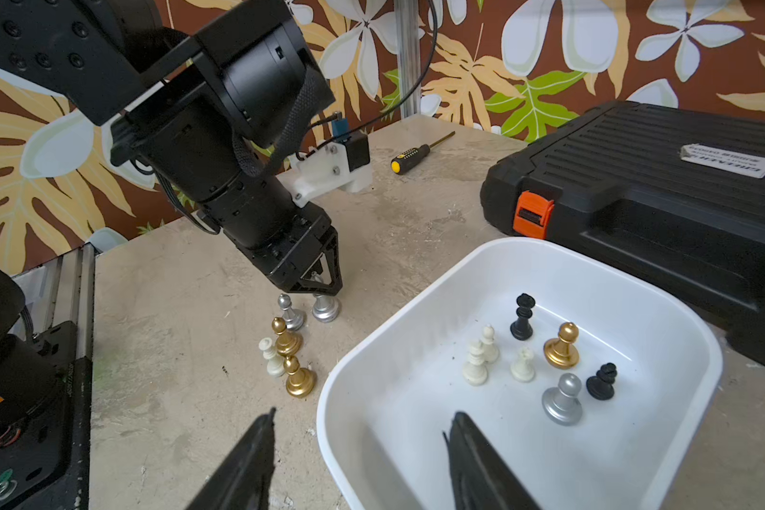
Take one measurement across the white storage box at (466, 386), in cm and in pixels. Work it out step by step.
True size ~ 22.8 cm
Endpoints: (324, 386), (718, 386)
Size in the image = 718 - 324 = 394 px
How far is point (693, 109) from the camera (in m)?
0.418
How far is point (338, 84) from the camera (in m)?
0.702
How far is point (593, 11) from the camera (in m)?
0.458
